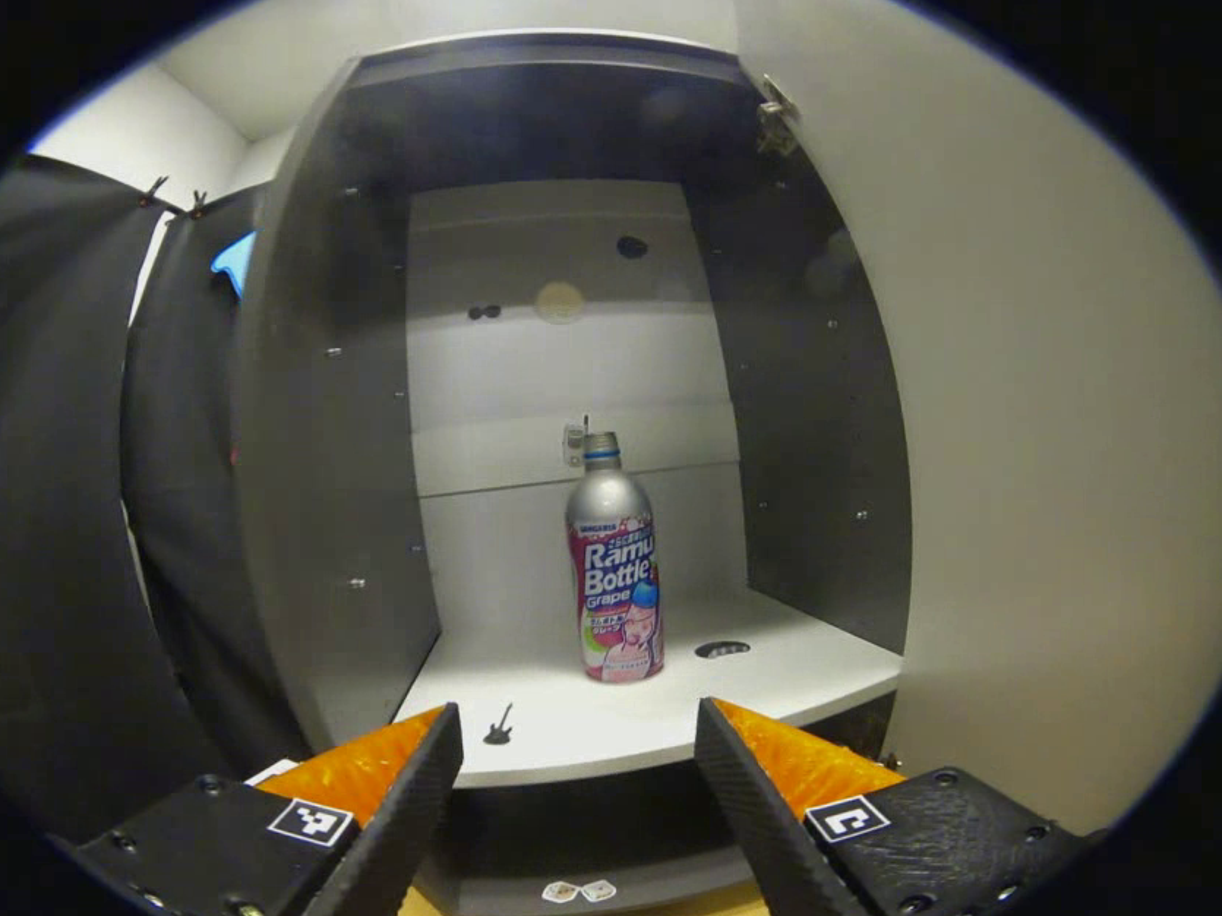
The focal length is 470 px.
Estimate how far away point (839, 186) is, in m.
0.205
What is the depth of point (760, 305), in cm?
38.8
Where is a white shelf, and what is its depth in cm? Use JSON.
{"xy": [562, 727], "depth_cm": 24.6}
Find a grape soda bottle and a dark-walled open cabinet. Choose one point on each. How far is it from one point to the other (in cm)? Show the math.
Grape soda bottle: pixel (615, 568), depth ≈ 30.2 cm
Dark-walled open cabinet: pixel (330, 486), depth ≈ 23.8 cm
Offset in the image plane ≈ 17.5 cm
Depth offset = 30.2 − 23.8 = 6.4 cm
Total distance = √(offset in the image plane² + depth offset²) = √(17.5² + 6.4²) = 18.6 cm
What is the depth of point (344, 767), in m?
0.089
